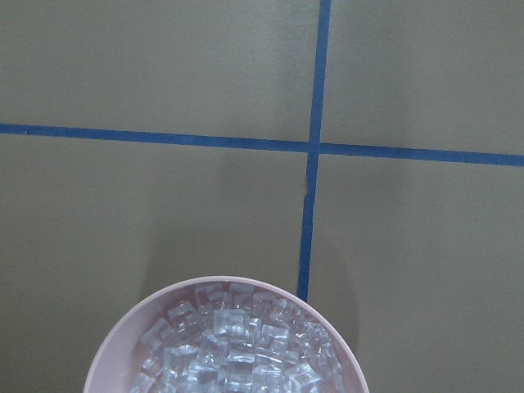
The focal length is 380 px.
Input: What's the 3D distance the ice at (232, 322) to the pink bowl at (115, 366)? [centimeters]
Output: Estimated: 9.6 cm.
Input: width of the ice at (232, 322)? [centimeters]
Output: About 2.6 cm, judging by the image.
